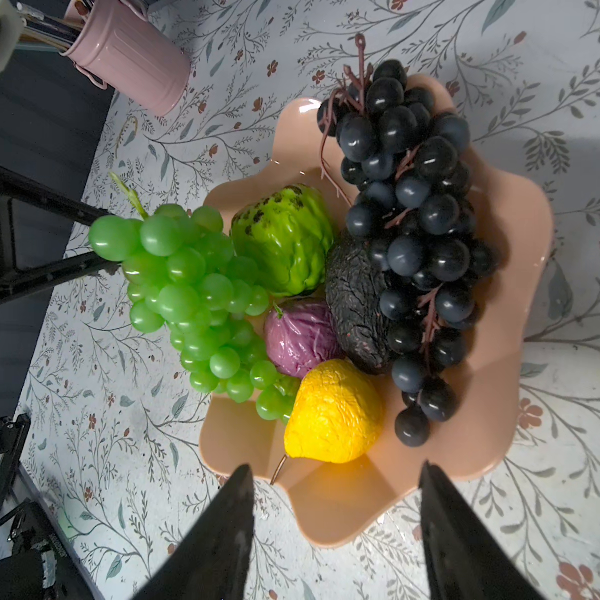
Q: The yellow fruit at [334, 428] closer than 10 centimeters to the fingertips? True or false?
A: true
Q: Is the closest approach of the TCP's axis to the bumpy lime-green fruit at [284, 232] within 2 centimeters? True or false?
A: false
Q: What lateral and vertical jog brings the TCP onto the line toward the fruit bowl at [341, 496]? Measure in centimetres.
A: The lateral and vertical move bringing the gripper in line with the fruit bowl at [341, 496] is 0.1 centimeters left and 8.3 centimeters down.
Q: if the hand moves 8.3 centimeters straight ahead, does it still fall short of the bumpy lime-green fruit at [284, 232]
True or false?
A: true
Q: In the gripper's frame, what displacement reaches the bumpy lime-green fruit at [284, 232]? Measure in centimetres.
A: In the gripper's own frame, the offset from the fingertips to the bumpy lime-green fruit at [284, 232] is 3.7 centimeters left, 2.7 centimeters up and 13.9 centimeters forward.
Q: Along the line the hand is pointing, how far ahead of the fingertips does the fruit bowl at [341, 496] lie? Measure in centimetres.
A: To be level with the fruit bowl at [341, 496], the gripper must still advance 5.3 centimeters.
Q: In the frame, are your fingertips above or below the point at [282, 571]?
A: In the frame, the fingertips are above the point at [282, 571].
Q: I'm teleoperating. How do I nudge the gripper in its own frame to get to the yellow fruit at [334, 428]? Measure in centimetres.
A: The TCP reaches the yellow fruit at [334, 428] after a tool-frame translation of 0.5 centimeters left, 5.0 centimeters down and 6.6 centimeters forward.
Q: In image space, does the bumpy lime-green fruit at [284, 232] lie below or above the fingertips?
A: The bumpy lime-green fruit at [284, 232] appears above the fingertips in the frame.
